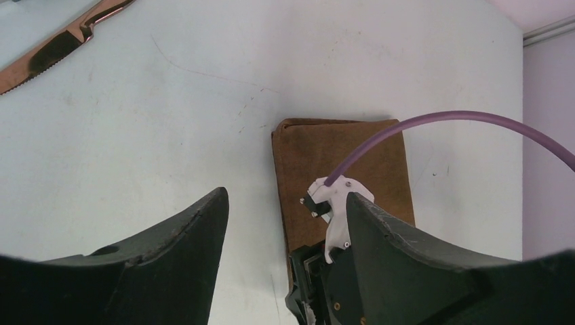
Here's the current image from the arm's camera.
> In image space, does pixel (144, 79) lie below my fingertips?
no
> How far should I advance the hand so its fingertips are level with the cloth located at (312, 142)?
roughly 0.195 m
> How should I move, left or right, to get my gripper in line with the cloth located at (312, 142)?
right
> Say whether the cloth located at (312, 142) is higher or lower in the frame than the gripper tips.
higher
